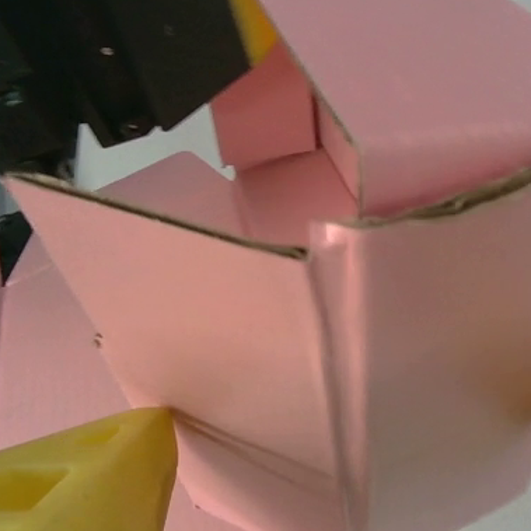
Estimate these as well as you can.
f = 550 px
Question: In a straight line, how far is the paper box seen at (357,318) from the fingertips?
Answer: Around 0.041 metres

